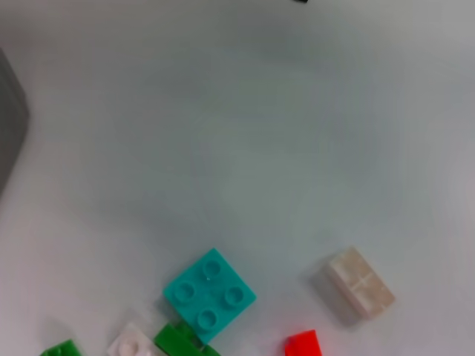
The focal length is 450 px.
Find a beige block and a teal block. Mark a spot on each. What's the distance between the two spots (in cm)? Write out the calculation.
Beige block: at (367, 292), depth: about 20.6 cm
Teal block: at (208, 294), depth: about 20.3 cm
Offset across the image: about 7.2 cm
Depth offset = 20.6 - 20.3 = 0.3 cm
Total distance = sqrt(offset across the image^2 + depth offset^2) = sqrt(7.2^2 + 0.3^2) = 7.2 cm
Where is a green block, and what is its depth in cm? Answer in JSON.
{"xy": [179, 341], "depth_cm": 19.1}
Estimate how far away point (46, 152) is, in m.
0.23
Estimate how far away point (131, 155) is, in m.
0.23
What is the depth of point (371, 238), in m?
0.23
